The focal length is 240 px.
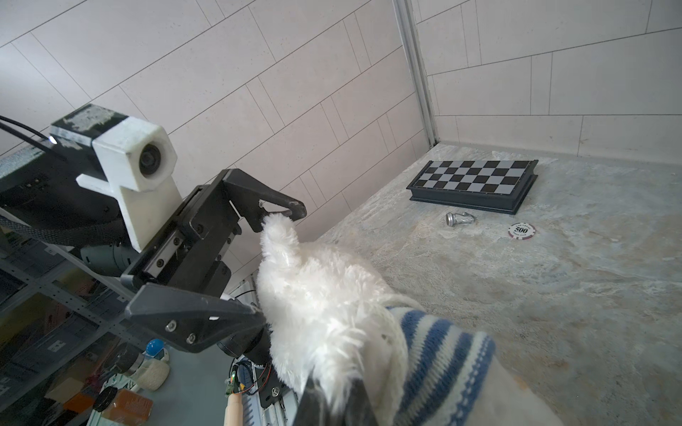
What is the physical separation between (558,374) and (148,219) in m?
0.466

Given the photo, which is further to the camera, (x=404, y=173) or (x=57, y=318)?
(x=57, y=318)

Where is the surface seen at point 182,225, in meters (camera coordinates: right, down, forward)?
(-0.114, -0.003, 0.187)

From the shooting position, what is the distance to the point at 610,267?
346 millimetres

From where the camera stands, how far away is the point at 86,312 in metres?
1.538

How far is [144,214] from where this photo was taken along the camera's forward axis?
16.7cm

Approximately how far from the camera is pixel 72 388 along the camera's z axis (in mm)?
1680

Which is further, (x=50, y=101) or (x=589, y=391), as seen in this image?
(x=50, y=101)

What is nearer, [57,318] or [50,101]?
[50,101]

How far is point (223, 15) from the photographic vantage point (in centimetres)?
54.5

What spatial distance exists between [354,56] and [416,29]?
0.193 metres

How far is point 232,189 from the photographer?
222 millimetres

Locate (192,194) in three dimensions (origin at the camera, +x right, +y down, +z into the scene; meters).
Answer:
(-0.122, -0.029, 0.214)

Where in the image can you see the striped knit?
(442,350)

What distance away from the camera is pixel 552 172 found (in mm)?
508

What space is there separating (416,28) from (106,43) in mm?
746

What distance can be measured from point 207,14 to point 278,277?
64.0 cm

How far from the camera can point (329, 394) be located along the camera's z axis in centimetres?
6.9
